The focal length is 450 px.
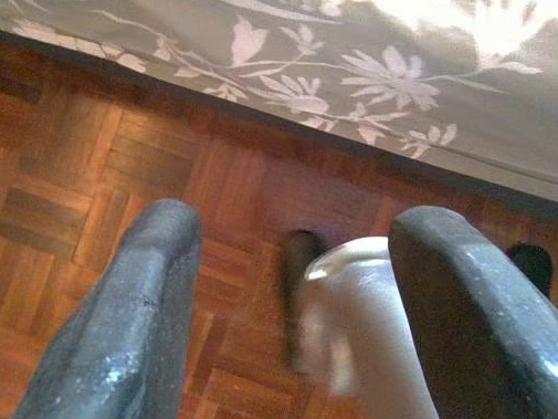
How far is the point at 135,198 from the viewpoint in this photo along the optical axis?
0.704m

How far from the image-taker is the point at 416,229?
0.307 ft

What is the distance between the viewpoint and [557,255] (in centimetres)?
69.6

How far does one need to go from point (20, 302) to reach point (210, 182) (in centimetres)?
36.8

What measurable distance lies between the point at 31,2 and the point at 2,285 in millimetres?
498

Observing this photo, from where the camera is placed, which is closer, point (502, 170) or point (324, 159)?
point (502, 170)

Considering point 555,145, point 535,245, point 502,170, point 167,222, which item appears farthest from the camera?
point 535,245

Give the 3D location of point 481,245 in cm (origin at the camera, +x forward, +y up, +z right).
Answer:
(7.8, -0.6, 3.4)

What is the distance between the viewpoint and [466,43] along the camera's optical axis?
0.920ft

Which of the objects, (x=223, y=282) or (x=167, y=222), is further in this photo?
(x=223, y=282)

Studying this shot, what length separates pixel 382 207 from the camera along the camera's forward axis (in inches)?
27.35

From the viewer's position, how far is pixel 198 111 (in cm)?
69.3

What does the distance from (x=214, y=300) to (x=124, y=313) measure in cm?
66.3

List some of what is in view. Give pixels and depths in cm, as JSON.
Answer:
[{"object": "parquet floor", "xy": [41, 212], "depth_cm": 70.9}]

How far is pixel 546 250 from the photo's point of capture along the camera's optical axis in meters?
0.697

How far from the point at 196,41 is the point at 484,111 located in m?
0.237

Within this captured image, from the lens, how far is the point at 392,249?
0.108m

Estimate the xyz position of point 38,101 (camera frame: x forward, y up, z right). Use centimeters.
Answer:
(70.3, 17.5, -39.1)
